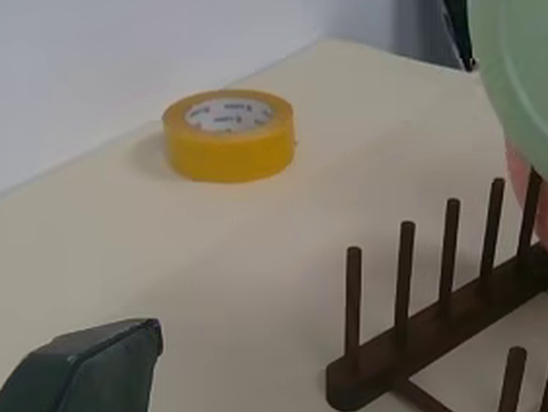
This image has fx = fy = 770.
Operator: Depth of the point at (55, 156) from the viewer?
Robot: 0.634 meters
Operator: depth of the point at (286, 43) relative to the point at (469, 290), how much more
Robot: 0.387 meters
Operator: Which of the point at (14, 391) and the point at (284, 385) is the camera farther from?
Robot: the point at (284, 385)
